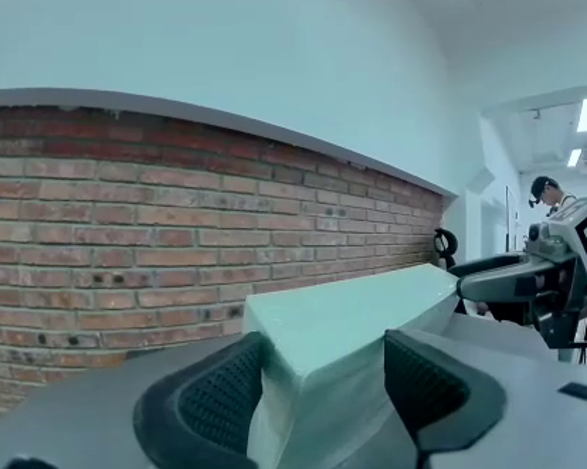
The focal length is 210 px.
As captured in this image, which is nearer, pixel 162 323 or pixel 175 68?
pixel 175 68

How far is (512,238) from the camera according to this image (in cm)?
186.8

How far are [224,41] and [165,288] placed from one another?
748mm

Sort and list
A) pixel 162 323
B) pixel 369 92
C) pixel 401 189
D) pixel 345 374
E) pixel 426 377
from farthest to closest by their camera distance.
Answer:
1. pixel 401 189
2. pixel 369 92
3. pixel 162 323
4. pixel 345 374
5. pixel 426 377

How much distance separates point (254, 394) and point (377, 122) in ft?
3.31

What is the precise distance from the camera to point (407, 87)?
37.87 inches

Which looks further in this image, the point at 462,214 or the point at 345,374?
the point at 462,214

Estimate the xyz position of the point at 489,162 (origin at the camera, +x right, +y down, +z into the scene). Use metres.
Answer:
(1.499, -0.563, 1.183)

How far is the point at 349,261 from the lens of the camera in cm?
93.5

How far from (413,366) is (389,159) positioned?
0.97 m

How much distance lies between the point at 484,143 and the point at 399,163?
3.222ft

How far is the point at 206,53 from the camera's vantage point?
484 millimetres

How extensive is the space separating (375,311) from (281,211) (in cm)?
67.9

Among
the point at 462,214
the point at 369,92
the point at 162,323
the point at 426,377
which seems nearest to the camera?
the point at 426,377

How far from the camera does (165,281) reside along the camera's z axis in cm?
58.9

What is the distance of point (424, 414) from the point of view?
0.05m

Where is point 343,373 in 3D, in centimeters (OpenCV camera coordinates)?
(2.1, 6.4, 8.6)

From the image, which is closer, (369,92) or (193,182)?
(193,182)

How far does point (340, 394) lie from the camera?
92 mm

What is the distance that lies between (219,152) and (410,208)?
1.10m

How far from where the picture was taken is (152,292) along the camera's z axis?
0.57 meters

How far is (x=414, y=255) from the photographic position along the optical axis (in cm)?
121.4

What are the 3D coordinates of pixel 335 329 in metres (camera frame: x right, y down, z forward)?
(0.019, 0.046, 0.097)
